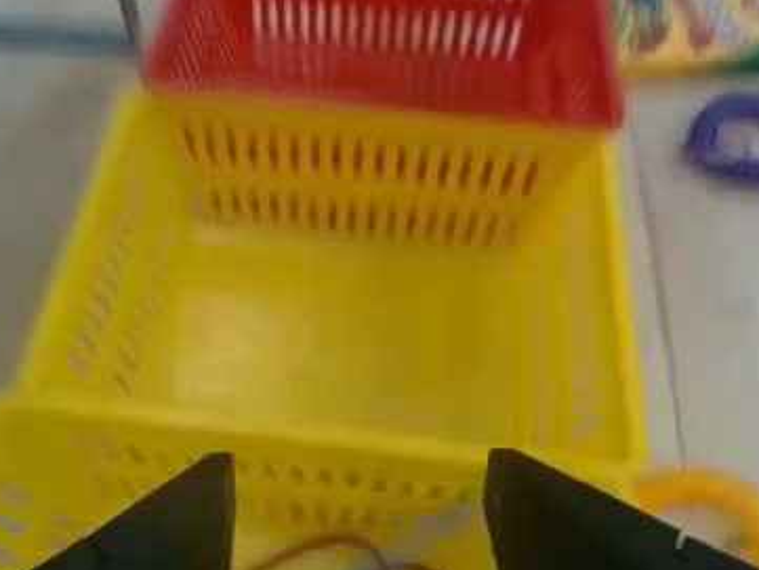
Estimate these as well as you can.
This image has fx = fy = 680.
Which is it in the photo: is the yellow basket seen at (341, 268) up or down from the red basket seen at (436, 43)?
down
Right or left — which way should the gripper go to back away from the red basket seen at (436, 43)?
left
